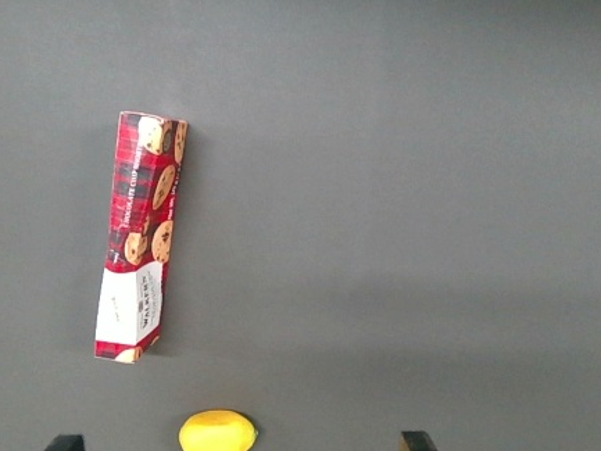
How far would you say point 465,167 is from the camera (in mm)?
572

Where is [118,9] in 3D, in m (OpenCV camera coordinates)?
(-0.178, -0.211, 0.533)

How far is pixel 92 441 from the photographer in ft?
1.939

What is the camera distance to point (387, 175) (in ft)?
1.866

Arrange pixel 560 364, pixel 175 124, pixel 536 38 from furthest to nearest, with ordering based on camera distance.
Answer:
1. pixel 560 364
2. pixel 536 38
3. pixel 175 124

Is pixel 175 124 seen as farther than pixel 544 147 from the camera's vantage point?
No

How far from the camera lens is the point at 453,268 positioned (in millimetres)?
585

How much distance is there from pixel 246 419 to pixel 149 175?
28.9 centimetres

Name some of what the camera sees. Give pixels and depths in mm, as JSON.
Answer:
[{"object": "long red cookie-print box", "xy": [139, 236], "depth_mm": 495}]

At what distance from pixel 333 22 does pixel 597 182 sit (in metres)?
0.322

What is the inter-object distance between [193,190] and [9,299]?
233 millimetres

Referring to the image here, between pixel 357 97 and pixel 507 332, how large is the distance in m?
0.304

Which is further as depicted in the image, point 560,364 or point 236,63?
point 560,364

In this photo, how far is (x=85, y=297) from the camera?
1.853 ft

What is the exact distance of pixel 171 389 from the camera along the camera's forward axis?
1.919 feet

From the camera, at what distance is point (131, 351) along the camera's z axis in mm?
499

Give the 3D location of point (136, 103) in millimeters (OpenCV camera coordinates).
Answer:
(-166, -123, 548)

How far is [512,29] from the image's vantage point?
0.555 metres
